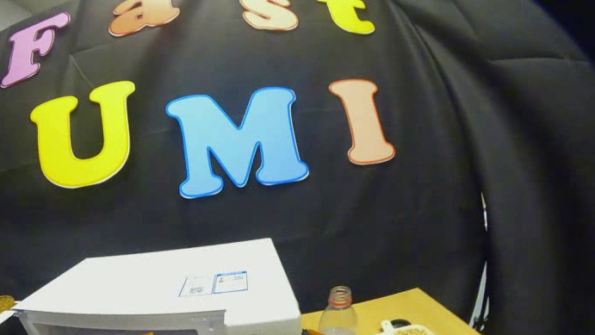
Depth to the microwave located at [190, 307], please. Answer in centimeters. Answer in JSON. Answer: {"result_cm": 24.9}
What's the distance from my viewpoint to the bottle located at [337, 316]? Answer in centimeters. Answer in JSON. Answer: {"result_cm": 33.2}
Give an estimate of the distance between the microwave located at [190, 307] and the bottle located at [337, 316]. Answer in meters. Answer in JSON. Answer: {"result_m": 0.205}
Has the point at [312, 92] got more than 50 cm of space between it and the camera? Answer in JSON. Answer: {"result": true}
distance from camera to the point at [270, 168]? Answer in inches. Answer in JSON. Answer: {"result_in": 28.8}
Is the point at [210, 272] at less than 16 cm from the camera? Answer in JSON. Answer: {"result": false}
